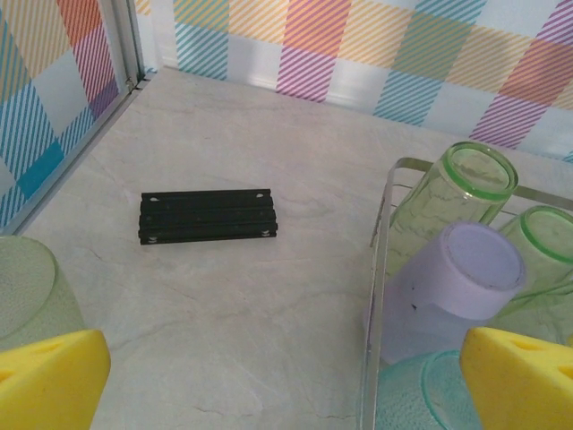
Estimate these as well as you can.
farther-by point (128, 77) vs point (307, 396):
30.0 centimeters
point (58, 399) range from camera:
7.4 centimeters
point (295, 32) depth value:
53.4 centimeters
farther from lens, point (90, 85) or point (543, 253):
point (90, 85)
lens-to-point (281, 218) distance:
43.1 centimeters
